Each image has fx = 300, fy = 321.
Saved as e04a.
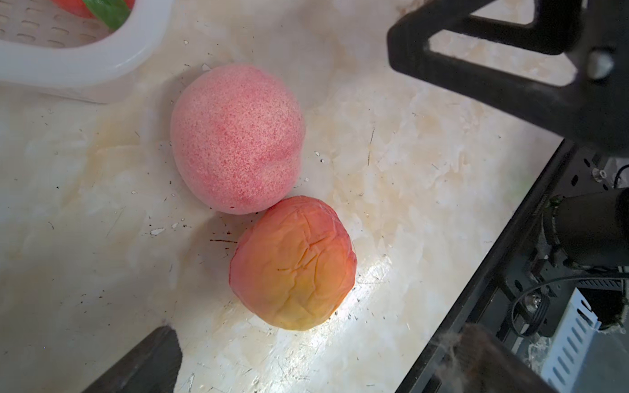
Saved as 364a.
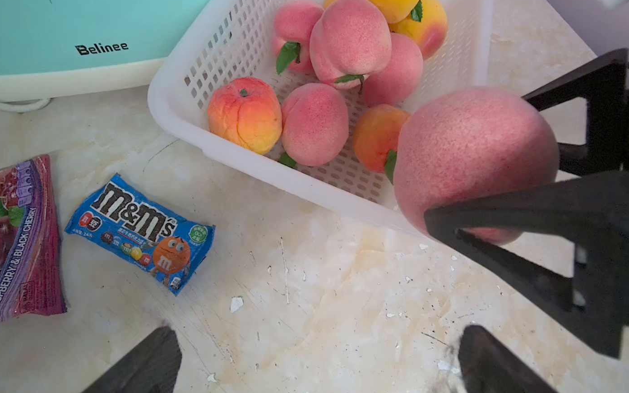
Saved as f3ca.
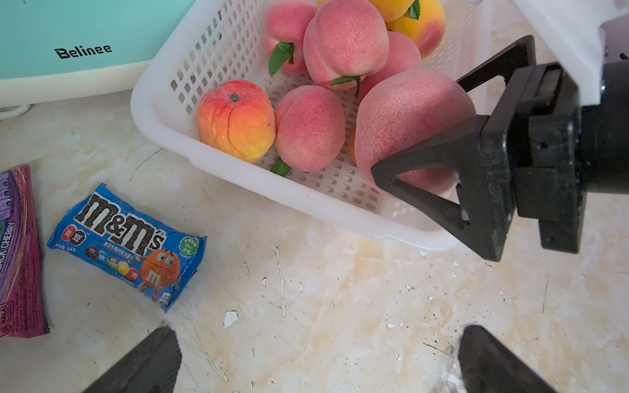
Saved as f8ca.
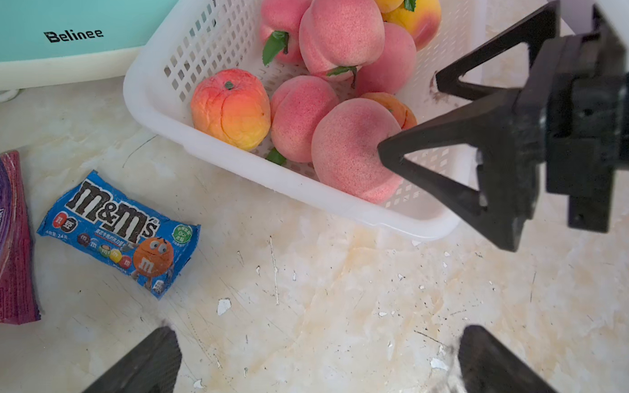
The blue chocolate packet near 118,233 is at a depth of twenty-six centimetres.
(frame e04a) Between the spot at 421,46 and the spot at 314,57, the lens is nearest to the spot at 421,46.
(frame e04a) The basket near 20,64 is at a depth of ten centimetres.
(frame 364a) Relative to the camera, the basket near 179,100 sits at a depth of twenty-four centimetres.
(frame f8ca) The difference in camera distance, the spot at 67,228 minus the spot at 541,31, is seven centimetres.
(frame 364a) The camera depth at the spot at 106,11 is twenty-five centimetres.
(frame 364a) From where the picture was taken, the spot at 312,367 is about twenty-seven centimetres away.
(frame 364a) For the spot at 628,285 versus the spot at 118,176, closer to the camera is the spot at 628,285.
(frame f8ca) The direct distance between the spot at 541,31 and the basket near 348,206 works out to fifteen centimetres.
